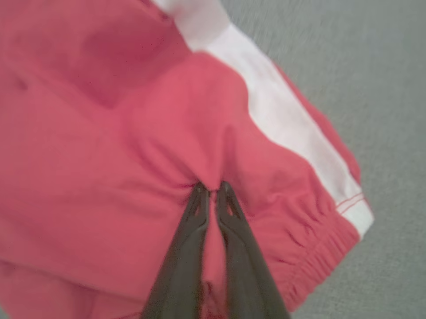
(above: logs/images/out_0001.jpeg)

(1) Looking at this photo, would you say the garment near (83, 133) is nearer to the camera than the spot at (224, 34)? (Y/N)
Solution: Y
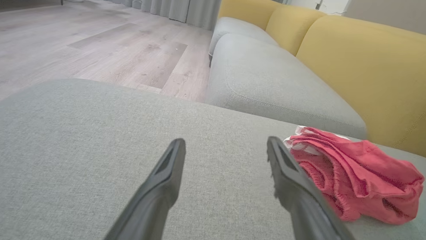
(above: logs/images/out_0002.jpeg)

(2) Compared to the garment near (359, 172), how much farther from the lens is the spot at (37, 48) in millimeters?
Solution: Estimated 1089 mm.
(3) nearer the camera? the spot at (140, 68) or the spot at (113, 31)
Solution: The spot at (140, 68) is in front.
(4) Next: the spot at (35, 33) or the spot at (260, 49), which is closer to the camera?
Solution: The spot at (260, 49) is nearer.
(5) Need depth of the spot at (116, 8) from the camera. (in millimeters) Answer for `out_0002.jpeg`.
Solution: The camera is 2981 mm from the spot at (116, 8).
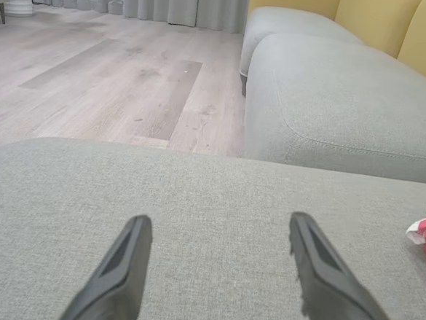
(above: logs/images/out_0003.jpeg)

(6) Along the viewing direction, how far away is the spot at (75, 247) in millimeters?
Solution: 264 mm or so.
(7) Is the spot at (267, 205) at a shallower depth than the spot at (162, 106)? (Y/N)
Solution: Y
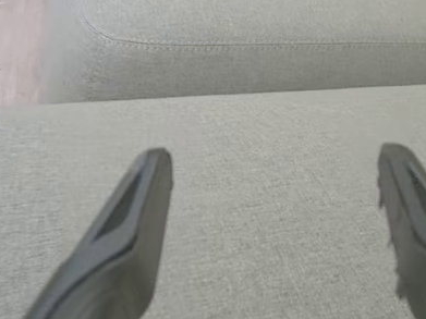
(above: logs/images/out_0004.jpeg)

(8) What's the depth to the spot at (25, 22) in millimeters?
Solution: Depth: 1324 mm.
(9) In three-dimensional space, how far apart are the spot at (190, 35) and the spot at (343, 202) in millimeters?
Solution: Roughly 332 mm in a straight line.
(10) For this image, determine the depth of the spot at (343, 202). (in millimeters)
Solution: Around 280 mm.
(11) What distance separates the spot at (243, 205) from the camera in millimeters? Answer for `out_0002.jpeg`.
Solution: Roughly 240 mm.
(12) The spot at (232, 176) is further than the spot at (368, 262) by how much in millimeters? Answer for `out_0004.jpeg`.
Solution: Around 52 mm deeper.
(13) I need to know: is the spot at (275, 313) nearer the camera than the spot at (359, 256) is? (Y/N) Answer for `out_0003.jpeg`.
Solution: Y
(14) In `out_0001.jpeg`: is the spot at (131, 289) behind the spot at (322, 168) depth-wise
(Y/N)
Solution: N
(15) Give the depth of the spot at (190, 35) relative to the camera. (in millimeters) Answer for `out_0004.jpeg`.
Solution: The camera is 559 mm from the spot at (190, 35).
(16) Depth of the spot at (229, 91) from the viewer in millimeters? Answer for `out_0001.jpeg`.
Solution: 117 mm, roughly.
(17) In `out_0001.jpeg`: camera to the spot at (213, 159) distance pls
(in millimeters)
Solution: Around 107 mm.
